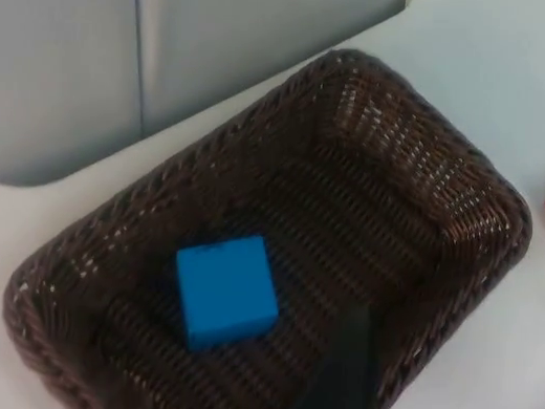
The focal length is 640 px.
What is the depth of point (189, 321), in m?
0.353
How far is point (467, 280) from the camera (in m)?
0.409
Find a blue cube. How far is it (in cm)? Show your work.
Position in the image: (229, 298)
Opposite edges: (217, 244), (235, 338)
Apparent size = sqrt((235 - 217)^2 + (338 - 244)^2) = 96 px
True size ≈ 5.8 cm
Distance = focal length * true size / apparent size = 640 * 5.8 / 96 = 38.7 cm
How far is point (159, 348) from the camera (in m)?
0.392
